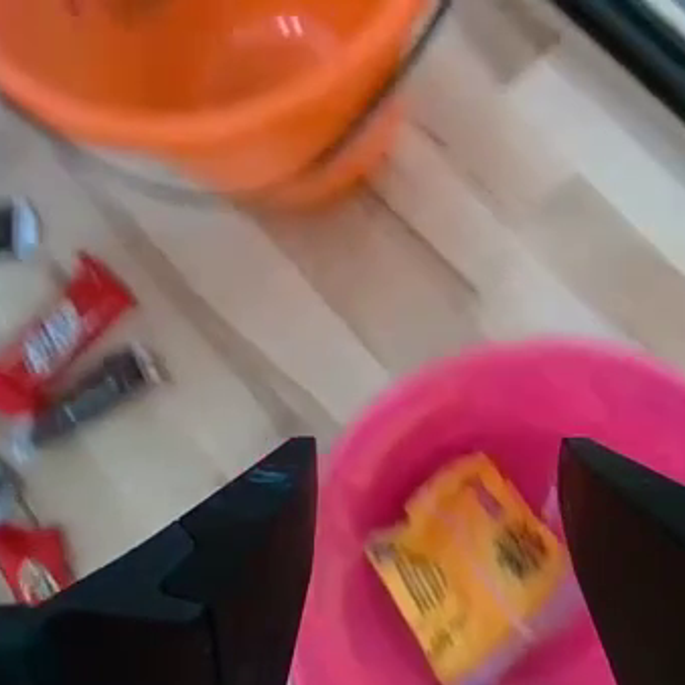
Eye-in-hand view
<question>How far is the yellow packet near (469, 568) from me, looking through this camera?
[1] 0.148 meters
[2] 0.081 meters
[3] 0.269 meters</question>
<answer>[3]</answer>
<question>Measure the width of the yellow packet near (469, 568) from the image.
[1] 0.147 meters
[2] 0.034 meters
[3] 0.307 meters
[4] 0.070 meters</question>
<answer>[4]</answer>
